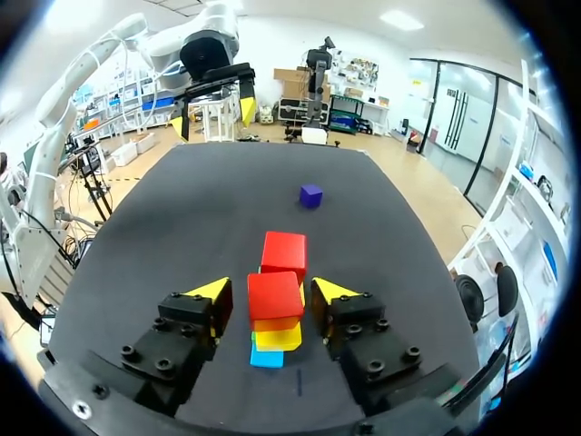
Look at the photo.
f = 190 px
The distance separating the purple cube at (310, 194) and the spot at pixel (257, 288) is roughly 25.6 cm.
In terms of distance to the camera, between the purple cube at (310, 194) and the spot at pixel (325, 317) the larger belongs to the purple cube at (310, 194).
The depth of the spot at pixel (339, 208) is 35.8 cm.
The real-world distance between the spot at pixel (325, 317) and the spot at pixel (339, 208) is approximately 30.2 cm.
